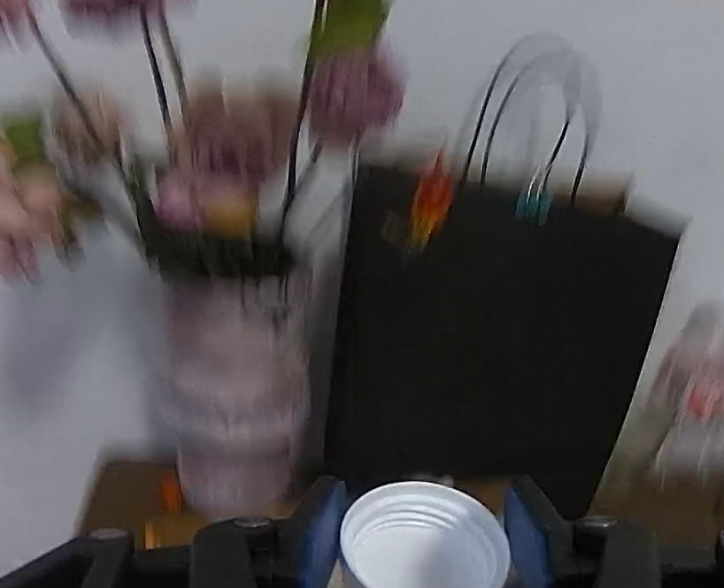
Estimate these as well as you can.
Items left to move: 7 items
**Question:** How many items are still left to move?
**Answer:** 7 items

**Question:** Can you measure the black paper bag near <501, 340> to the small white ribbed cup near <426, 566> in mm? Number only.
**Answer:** 404

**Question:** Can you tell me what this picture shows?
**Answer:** A blurry view from a gripper shows a white round, ribbed object between its jaws, with a pale pink vase of flowers and a black bag with handles against a light wall.

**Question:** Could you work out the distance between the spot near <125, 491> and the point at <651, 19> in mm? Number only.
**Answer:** 651

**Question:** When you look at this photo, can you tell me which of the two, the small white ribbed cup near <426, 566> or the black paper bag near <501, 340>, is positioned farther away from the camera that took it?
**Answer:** black paper bag

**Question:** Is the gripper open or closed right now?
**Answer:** The gripper's jaws are apart, with a white round object between them.

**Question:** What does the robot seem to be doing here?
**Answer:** It seems to be holding or picking up a white, cup-like object.

